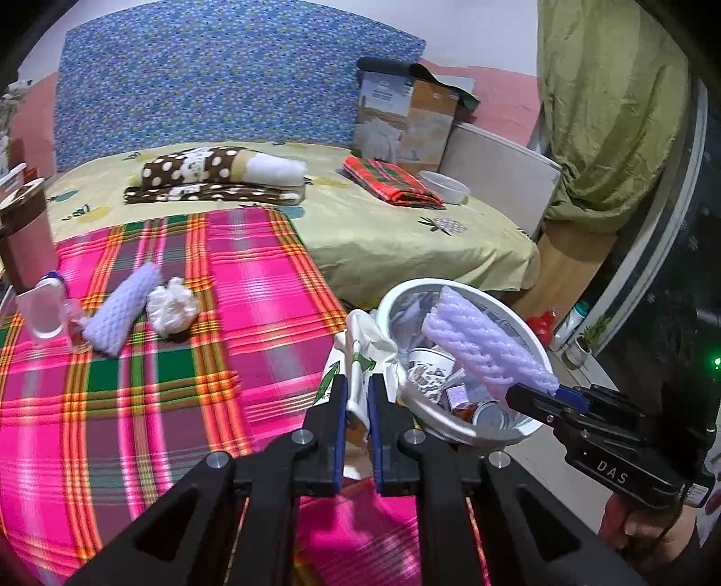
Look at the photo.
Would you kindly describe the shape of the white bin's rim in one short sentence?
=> The rim of the white bin is round.
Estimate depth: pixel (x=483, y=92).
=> 97 centimetres
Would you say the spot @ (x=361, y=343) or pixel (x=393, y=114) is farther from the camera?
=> pixel (x=393, y=114)
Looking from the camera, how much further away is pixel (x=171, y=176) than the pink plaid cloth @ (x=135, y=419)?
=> 38 centimetres
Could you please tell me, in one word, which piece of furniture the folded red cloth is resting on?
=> Bed
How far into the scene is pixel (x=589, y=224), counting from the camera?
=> 71 centimetres
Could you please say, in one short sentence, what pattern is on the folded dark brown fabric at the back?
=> The dark brown fabric has a pattern of white spots.
